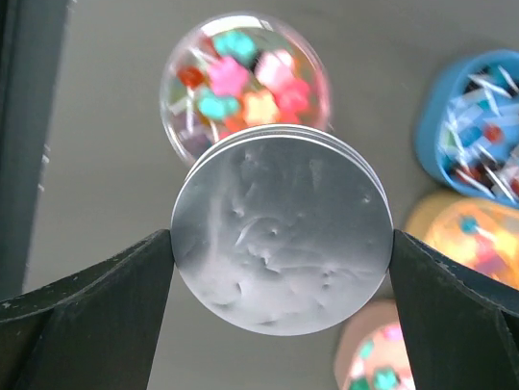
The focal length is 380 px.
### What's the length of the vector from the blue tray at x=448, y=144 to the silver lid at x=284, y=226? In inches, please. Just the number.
8.3

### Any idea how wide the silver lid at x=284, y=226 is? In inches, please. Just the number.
3.3

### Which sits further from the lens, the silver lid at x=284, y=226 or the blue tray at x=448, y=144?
blue tray

